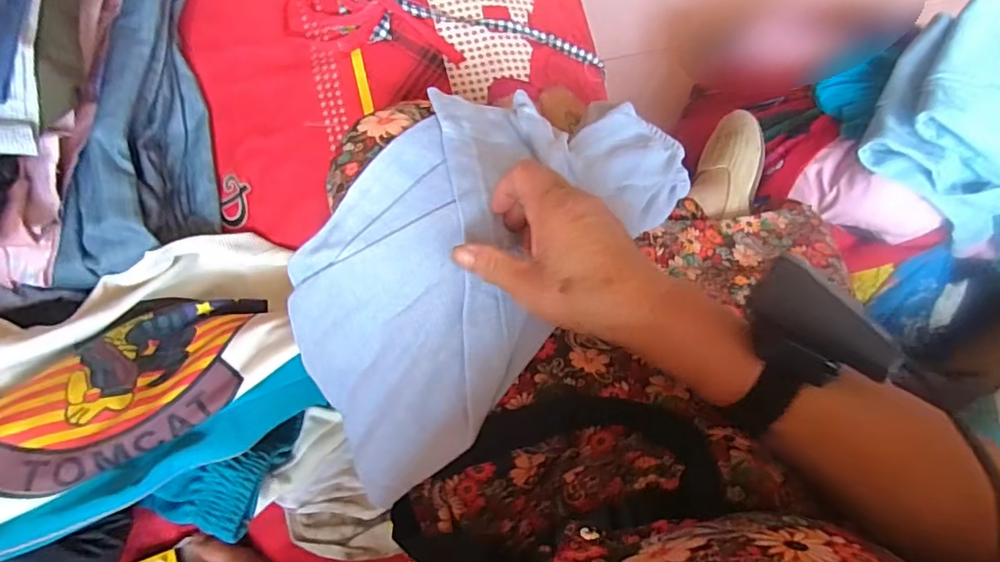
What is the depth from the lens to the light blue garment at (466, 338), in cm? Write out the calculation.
Edge pixels: (675, 139), (367, 497)
Real size parallel to the image plane ~ 37.2 cm
Apparent size = sqrt((675 - 367)**2 + (497 - 139)**2) = 472 px
Focal length ~ 540 px
Depth = focal length * real size / apparent size = 540 * 37.2 / 472 = 42.6 cm
